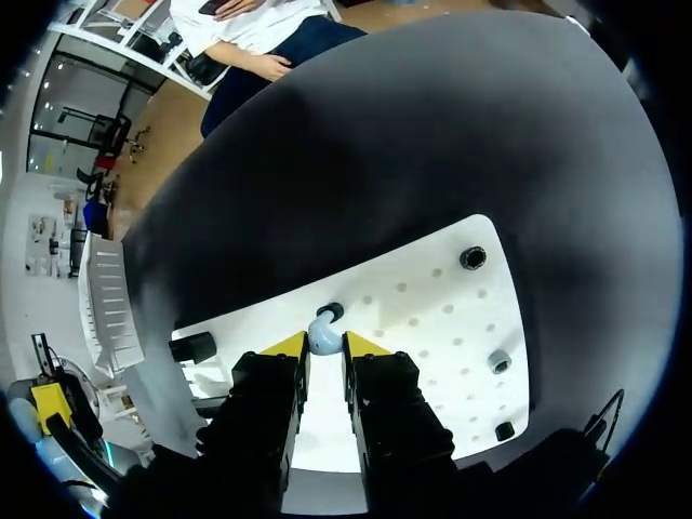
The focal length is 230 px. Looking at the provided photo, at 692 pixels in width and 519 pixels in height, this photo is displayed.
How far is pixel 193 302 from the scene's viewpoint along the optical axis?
7.43 inches

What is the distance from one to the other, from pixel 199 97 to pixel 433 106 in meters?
2.26

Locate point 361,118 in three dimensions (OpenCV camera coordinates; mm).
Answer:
(19, -90, 134)

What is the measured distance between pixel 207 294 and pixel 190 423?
220 millimetres

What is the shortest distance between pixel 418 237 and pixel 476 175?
0.05m

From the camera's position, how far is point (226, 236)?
0.564 ft

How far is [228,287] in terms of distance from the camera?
0.555 feet

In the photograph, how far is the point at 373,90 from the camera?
13.2cm

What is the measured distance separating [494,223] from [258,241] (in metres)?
0.15

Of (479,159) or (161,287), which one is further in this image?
(161,287)

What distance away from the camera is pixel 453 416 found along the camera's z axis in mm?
98

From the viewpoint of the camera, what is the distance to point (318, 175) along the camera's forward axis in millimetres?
144

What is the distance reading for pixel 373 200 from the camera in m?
0.13

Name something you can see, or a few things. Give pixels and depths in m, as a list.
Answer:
- pale blue earbud (320, 336): 0.091 m

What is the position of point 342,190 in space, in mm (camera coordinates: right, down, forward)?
(5, -38, 137)

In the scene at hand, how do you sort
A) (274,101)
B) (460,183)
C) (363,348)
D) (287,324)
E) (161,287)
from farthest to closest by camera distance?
(161,287), (274,101), (287,324), (460,183), (363,348)

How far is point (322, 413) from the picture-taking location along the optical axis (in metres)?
0.13

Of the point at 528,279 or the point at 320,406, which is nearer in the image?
the point at 528,279
